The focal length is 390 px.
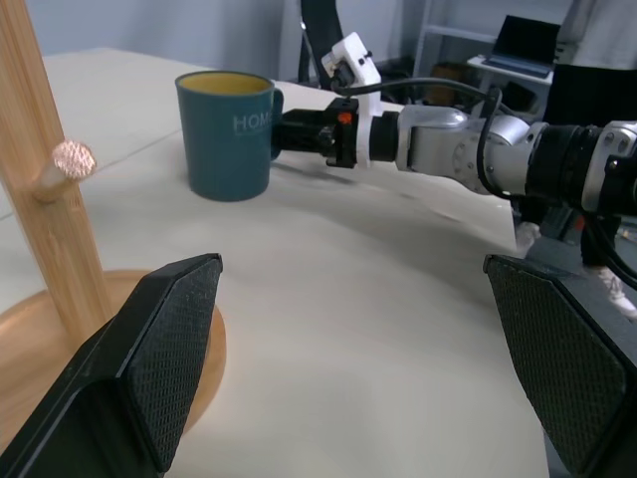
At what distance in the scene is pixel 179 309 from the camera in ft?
0.25

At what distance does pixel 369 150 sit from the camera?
1.223ft

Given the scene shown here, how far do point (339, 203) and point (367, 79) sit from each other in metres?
0.12

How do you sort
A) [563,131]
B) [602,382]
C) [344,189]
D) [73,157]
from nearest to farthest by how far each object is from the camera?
1. [602,382]
2. [73,157]
3. [563,131]
4. [344,189]

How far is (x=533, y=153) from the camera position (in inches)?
11.66

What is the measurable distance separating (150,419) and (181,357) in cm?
1.4

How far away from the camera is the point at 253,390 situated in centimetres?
20.9

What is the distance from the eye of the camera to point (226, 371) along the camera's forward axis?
0.22 meters

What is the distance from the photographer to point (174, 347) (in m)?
0.07

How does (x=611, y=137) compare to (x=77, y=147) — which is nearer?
(x=77, y=147)

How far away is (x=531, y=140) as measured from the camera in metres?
0.30

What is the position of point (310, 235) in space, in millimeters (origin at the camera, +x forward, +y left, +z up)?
(332, 7, 4)

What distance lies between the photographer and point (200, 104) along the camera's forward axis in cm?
31.2

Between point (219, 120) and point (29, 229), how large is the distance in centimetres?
19.7

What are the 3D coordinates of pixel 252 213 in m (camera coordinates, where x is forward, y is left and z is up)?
(0.352, 0.059, 0.024)

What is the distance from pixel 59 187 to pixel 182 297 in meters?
0.09

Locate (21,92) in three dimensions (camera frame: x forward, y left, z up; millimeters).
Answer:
(127, 97, 49)

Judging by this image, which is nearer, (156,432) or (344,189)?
(156,432)

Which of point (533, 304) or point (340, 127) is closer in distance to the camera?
point (533, 304)

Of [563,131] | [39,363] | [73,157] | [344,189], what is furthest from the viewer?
[344,189]

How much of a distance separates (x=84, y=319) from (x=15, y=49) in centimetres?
11.5

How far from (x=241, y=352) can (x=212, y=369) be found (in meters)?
0.03

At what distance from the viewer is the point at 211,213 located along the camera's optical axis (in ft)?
1.13
